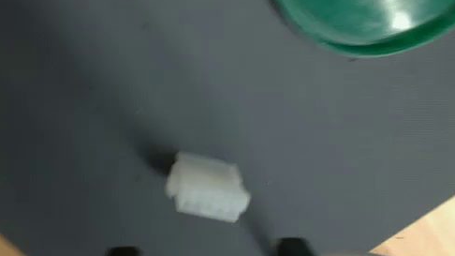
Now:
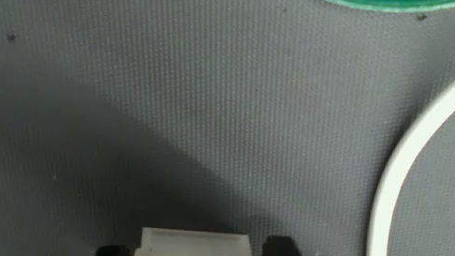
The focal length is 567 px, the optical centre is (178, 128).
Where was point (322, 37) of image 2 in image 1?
[304, 61]
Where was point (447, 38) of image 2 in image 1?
[362, 74]
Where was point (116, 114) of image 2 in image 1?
[187, 82]
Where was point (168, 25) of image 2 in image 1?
[229, 39]
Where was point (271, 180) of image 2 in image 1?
[259, 135]
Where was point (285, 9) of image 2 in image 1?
[290, 43]
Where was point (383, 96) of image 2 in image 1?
[326, 98]
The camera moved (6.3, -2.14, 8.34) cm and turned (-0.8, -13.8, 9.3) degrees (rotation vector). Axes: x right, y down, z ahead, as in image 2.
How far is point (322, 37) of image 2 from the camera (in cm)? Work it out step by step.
Same point in image 1: (304, 61)
Lens distortion: small
Corrected for the turn = (304, 61) rotated by (0.8, 13.8, -9.3) degrees = (443, 14)
Disparity in x = 443 - 322 = 121 px
Pixels from centre = 443 - 178 = 265 px
Depth = (focal length · move right - pixels from centre · move ahead) / disparity = (567 · 6.3 - 265 · 8.34) / 121 = (3572.1 - 2210.1) / 121 = 1362 / 121 = 11.3 cm
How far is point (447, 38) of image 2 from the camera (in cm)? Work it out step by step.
Same point in image 1: (362, 74)
Lens distortion: small
Corrected for the turn = (362, 74) rotated by (0.8, 13.8, -9.3) degrees = (515, 15)
Disparity in x = 515 - 447 = 68 px
Pixels from centre = 515 - 178 = 337 px
Depth = (focal length · move right - pixels from centre · move ahead) / disparity = (567 · 6.3 - 337 · 8.34) / 68 = (3572.1 - 2810.58) / 68 = 761.52 / 68 = 11.2 cm
